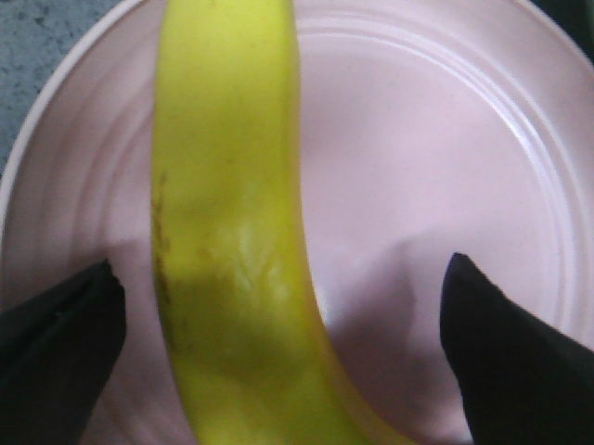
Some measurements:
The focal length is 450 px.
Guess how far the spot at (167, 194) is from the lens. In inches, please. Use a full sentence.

From the look of it, the spot at (167, 194) is 4.0 inches from the camera.

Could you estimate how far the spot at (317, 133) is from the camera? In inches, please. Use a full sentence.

Seen from the camera, the spot at (317, 133) lies at a depth of 5.9 inches.

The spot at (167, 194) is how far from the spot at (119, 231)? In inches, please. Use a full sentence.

The segment joining the spot at (119, 231) and the spot at (167, 194) has a length of 1.5 inches.

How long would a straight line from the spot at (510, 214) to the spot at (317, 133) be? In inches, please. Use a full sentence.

The actual distance between the spot at (510, 214) and the spot at (317, 133) is close to 2.9 inches.

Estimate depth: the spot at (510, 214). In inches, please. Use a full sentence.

The range from the camera to the spot at (510, 214) is 6.3 inches.

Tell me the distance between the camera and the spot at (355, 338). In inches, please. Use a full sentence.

The camera sees the spot at (355, 338) at a depth of 5.7 inches.

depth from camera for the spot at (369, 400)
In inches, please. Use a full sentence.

The spot at (369, 400) sits 5.6 inches from the camera.

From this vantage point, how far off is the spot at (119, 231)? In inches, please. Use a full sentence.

The camera's distance to the spot at (119, 231) comes out to 5.2 inches.

